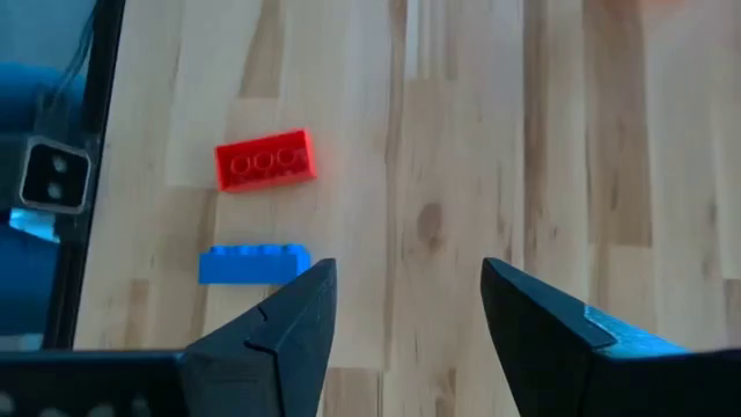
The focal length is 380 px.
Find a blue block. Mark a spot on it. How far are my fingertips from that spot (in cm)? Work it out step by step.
Where the fingertips would meet: pixel (414, 273), depth ≈ 10.9 cm
Blue block: pixel (251, 265), depth ≈ 23.2 cm
Forward = object depth − fingertip depth = 23.2 − 10.9 = 12.3 cm
Right of the fingertips ≈ -8.8 cm
Down from the fingertips ≈ 1.6 cm
Total distance = √(forward² + right² + down²) = √(12.3² + (-8.8)² + 1.6²) = 15.2 cm
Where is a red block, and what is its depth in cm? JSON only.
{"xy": [265, 161], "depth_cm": 25.0}
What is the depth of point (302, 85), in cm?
28.1
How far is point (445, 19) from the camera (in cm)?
28.3
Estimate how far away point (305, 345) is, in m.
0.07
